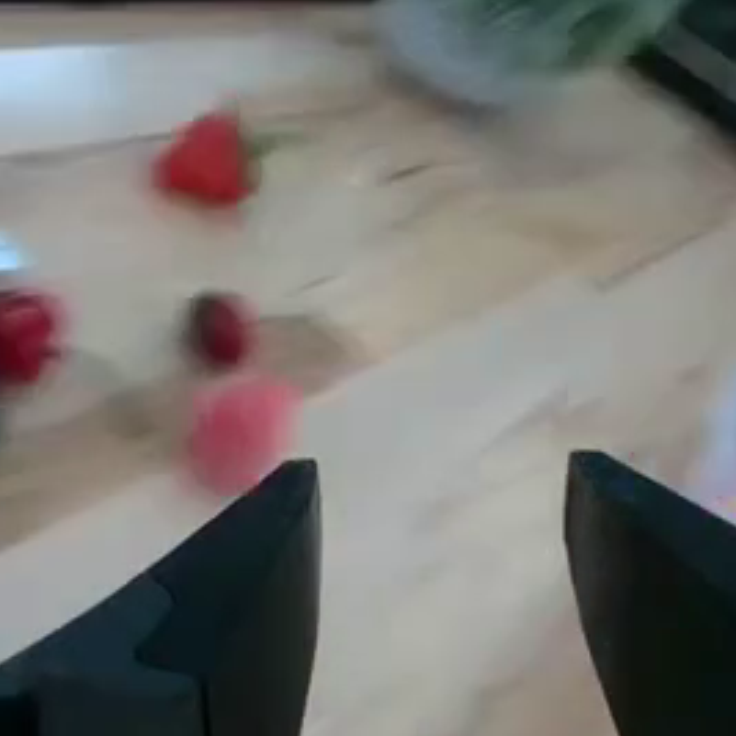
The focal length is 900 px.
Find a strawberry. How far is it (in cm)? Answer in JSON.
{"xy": [202, 169], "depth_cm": 31.5}
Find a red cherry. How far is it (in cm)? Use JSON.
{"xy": [20, 329], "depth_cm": 22.5}
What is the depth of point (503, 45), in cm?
44.1
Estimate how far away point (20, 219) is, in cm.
28.0
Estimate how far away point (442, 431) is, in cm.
29.2
